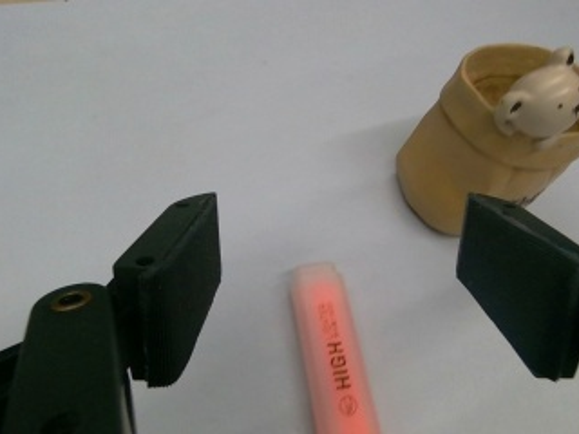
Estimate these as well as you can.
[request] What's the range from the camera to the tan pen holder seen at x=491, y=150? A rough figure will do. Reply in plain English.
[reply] The depth is 17 cm.
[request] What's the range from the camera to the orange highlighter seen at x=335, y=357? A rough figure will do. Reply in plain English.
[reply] The depth is 17 cm.
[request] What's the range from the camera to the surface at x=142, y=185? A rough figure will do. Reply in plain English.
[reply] The depth is 22 cm.
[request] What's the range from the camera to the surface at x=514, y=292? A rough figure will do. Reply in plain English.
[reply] The depth is 8 cm.
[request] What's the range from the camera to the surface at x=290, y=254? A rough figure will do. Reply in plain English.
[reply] The depth is 20 cm.
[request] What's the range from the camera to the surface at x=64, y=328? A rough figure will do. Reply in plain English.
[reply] The depth is 7 cm.
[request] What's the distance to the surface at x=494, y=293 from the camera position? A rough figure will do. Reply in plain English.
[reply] The depth is 9 cm.
